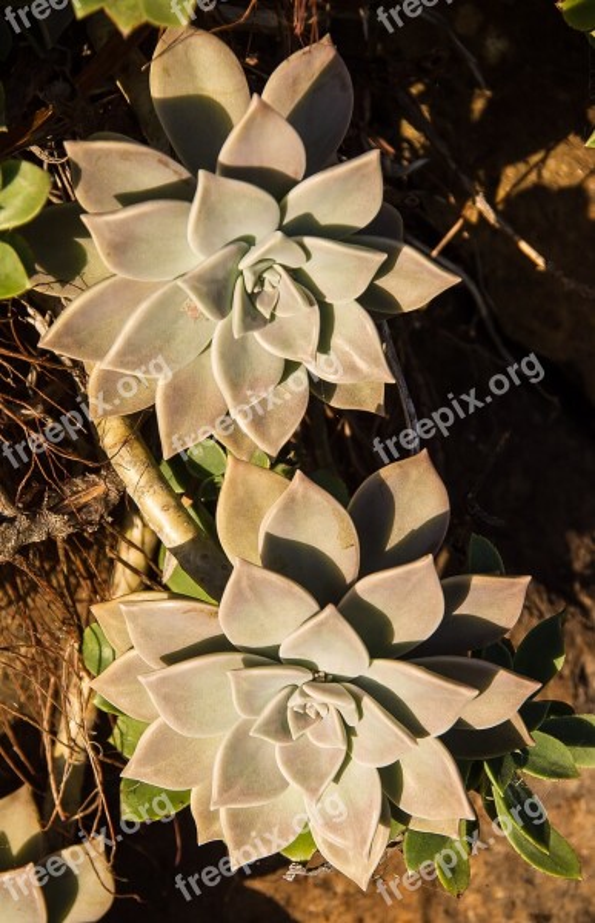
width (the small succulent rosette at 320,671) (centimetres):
10.0
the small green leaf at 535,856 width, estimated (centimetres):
1.1
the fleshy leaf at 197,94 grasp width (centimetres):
2.2
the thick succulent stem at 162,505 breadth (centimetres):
1.0
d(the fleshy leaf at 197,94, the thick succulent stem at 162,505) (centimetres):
11.2
